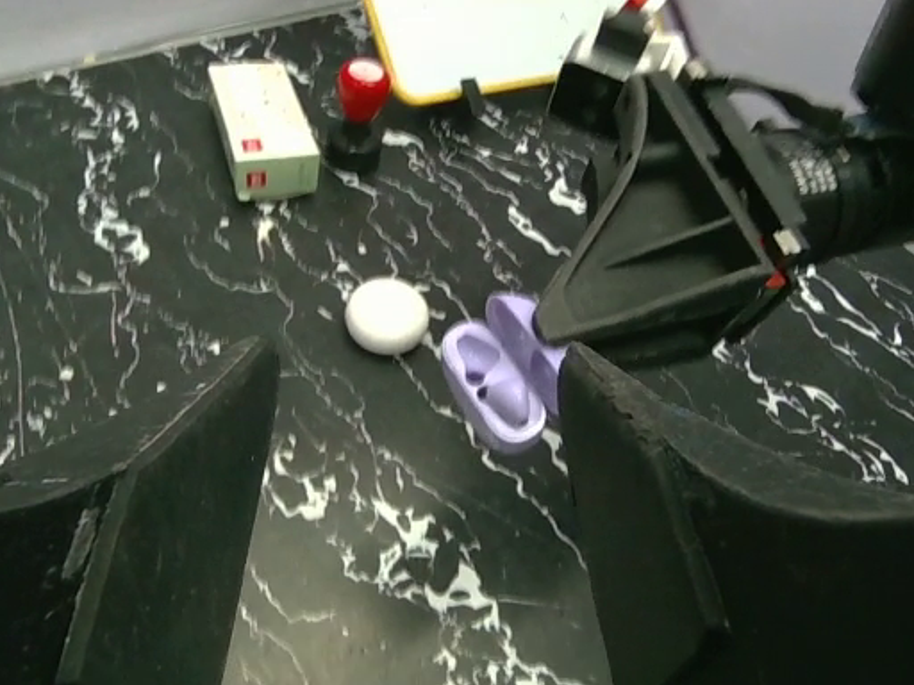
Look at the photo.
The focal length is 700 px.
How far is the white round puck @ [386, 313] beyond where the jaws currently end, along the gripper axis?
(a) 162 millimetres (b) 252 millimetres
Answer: a
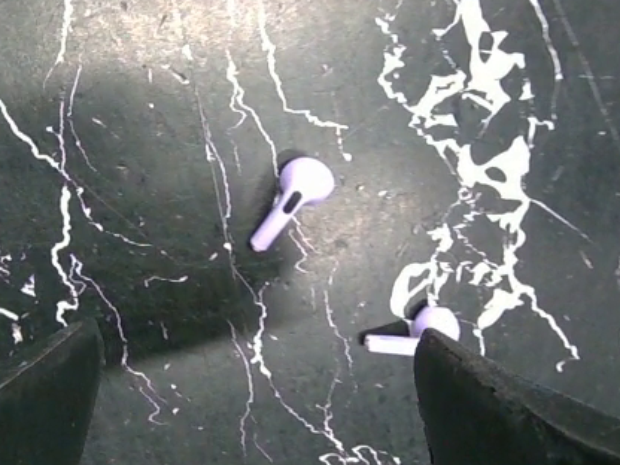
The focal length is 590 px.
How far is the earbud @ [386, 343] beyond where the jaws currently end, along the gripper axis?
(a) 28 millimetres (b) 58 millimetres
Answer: a
